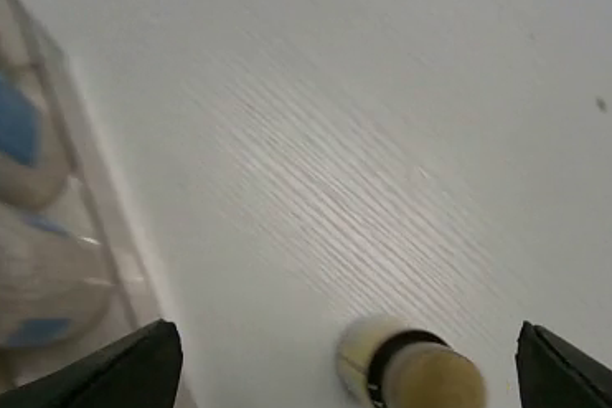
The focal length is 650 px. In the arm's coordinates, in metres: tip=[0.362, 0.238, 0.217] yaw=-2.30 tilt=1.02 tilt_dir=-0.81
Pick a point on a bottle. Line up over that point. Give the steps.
Bottle: pixel (418, 385)
Going straight down, the gripper lands at: (317, 347)
Gap right in the image ~ 0.025 m
Gap up in the image ~ -0.013 m
Image right, in the arm's axes = (cos(yaw), sin(yaw)) = (cos(-2.30), sin(-2.30)) = (-0.666, -0.746)
Image up, in the arm's axes = (-sin(yaw), cos(yaw)) = (0.746, -0.666)
Move = gap right * image right + gap up * image up = 0.025 * (-0.666, -0.746) + (-0.013) * (0.746, -0.666) = (-0.026, -0.010) m
New position = tip + move = (0.362, 0.238) + (-0.026, -0.010) = (0.336, 0.228) m
Length of the move = sqrt((-0.026)**2 + (-0.010)**2) = 0.028 m
Lined up before moving (within 0.02 m)? 0.028 >= 0.02, so no
